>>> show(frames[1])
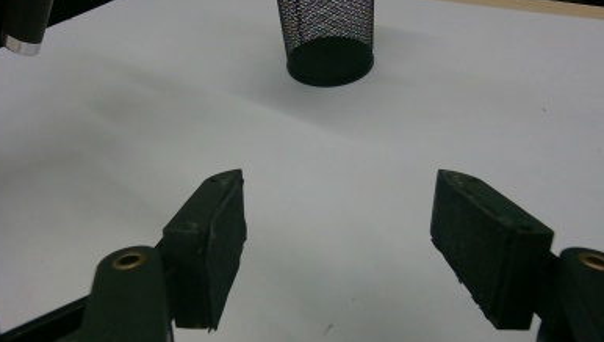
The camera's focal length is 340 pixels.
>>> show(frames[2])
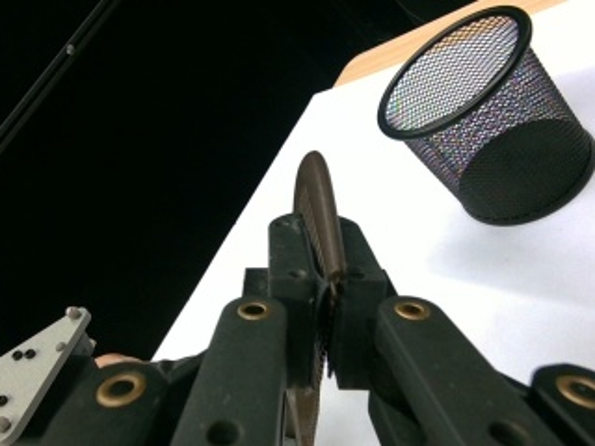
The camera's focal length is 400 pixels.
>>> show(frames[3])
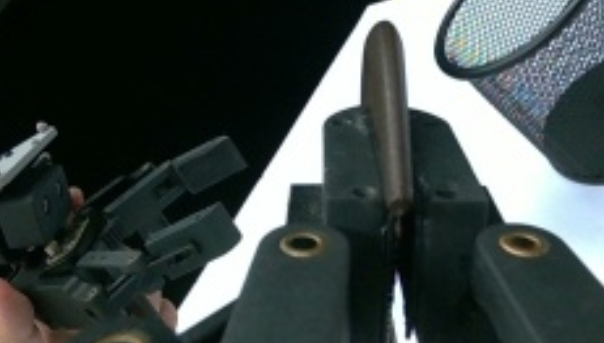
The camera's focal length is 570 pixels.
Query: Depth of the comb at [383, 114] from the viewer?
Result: 96 mm
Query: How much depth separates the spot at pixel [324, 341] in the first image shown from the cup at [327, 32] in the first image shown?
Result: 104 mm
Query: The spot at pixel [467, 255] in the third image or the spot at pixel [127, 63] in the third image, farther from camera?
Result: The spot at pixel [127, 63] in the third image
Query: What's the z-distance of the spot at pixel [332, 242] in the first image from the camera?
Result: 197 mm
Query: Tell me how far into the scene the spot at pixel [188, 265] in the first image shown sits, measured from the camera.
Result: 67 mm
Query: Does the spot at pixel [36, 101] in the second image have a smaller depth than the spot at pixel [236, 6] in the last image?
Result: Yes
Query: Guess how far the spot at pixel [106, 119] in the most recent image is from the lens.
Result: 1202 mm
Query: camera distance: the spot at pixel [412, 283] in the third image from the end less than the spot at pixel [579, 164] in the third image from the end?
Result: Yes
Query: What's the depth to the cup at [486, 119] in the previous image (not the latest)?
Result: 205 mm
